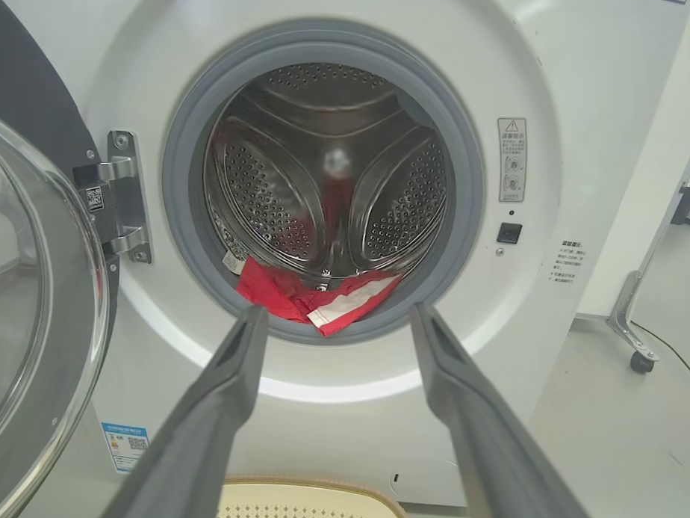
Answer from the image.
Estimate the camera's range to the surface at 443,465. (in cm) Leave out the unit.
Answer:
49.0
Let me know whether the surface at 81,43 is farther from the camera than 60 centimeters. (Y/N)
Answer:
N.
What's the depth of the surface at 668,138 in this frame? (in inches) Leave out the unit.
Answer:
32.8
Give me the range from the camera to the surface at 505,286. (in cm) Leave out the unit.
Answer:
36.6
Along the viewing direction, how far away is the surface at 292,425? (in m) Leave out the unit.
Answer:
0.450
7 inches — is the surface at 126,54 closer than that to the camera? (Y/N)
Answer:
N.
